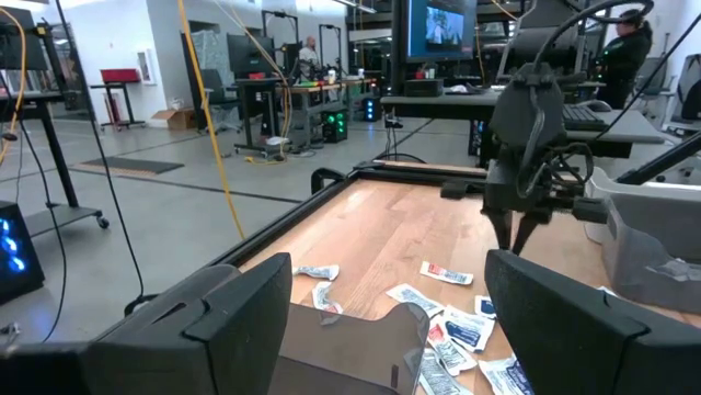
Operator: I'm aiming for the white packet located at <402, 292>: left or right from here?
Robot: Confirmed: right.
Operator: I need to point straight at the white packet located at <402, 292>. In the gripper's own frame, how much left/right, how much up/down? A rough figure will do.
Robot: It's 4 cm right and 18 cm down in the gripper's frame.
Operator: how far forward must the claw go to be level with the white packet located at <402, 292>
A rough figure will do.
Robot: 25 cm from the fingertips.
